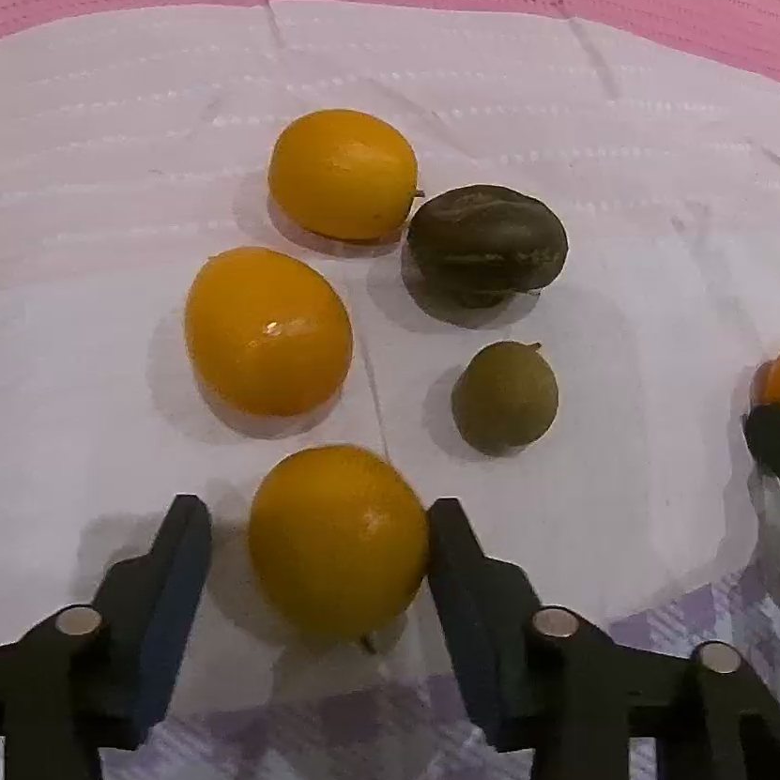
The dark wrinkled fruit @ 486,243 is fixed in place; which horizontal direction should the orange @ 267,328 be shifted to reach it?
Right
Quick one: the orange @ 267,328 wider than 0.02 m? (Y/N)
Y
